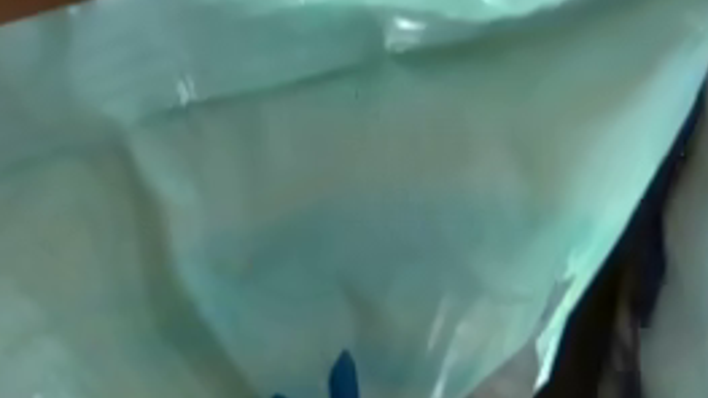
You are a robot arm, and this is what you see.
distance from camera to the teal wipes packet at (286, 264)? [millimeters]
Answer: 121 mm
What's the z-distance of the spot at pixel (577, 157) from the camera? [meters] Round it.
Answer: 0.14 m
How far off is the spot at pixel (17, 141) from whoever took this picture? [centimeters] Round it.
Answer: 12 cm
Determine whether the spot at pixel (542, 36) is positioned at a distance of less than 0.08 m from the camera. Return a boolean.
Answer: false
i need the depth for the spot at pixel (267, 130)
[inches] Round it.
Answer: 5 in
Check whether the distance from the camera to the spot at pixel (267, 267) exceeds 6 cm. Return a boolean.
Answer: true
